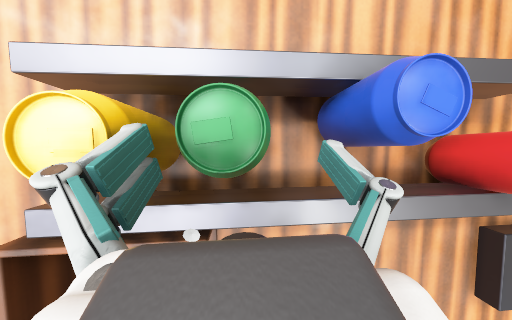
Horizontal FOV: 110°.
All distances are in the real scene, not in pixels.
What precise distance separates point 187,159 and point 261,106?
0.198 feet

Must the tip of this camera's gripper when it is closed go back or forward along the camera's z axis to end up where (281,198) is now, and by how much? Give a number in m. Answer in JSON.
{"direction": "forward", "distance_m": 0.053}

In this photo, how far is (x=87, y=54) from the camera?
155 millimetres

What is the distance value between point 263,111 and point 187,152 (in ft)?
0.181

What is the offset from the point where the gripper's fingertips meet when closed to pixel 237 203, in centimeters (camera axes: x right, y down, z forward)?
(-0.7, 4.9, 4.2)

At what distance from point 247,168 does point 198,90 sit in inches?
2.23

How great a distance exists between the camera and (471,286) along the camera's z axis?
27.4 cm

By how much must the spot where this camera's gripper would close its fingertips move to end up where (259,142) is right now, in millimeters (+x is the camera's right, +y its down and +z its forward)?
(13, -5, -18)

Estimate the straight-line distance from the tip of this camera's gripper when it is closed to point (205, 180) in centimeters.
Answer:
11.6

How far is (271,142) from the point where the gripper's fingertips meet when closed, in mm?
108

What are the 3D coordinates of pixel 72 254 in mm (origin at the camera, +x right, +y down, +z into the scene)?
(-51, 26, 50)

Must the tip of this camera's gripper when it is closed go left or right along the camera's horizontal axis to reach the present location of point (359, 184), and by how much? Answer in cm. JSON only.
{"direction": "right", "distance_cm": 6.5}

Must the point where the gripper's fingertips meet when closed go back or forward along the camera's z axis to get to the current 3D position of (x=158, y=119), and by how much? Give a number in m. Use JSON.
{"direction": "forward", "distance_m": 0.044}

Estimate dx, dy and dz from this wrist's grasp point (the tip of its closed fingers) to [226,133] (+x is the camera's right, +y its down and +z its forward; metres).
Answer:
(-0.007, -0.010, -0.021)

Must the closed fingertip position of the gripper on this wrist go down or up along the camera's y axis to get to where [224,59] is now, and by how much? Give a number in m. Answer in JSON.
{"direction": "up", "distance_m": 0.086}

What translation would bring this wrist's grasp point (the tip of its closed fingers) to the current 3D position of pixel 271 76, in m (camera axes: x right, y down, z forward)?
(0.026, -0.073, 0.038)

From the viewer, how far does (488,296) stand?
258 mm

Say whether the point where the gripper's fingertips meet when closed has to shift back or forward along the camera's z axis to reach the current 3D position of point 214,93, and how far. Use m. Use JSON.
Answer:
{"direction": "back", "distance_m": 0.022}

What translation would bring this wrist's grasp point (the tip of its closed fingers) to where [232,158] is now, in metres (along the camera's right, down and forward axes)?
(-0.004, 0.005, -0.019)

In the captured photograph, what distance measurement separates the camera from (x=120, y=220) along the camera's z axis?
0.308 ft
